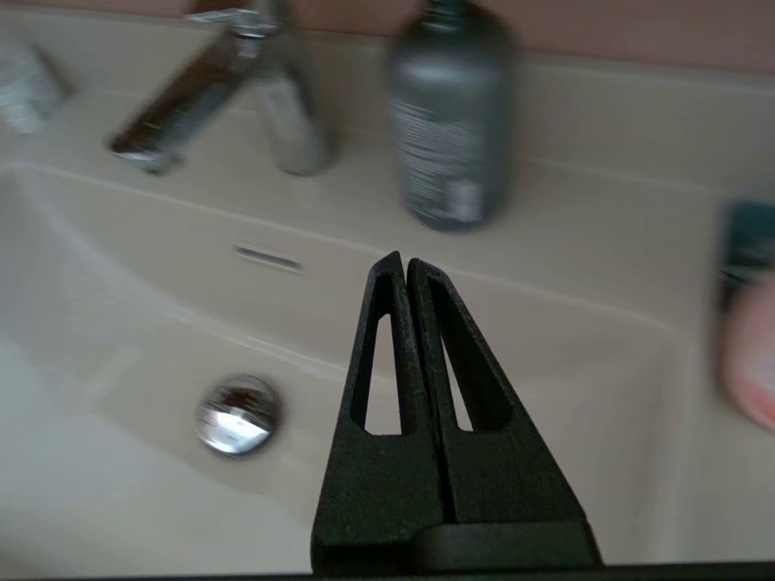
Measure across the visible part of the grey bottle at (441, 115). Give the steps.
True size ≈ 6.6 cm
Endpoints: (391, 115), (512, 115)
Size in the image = 512 - 391 = 121 px
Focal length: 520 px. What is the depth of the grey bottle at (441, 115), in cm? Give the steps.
Distance from the camera = focal length × true size / size in the image = 520 × 6.6 / 121 = 28.4 cm
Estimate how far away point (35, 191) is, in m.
0.51
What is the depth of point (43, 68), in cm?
53.8
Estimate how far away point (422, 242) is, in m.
0.35
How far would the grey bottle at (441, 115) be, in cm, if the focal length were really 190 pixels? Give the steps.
Distance from the camera = focal length × true size / size in the image = 190 × 6.6 / 121 = 10.4 cm
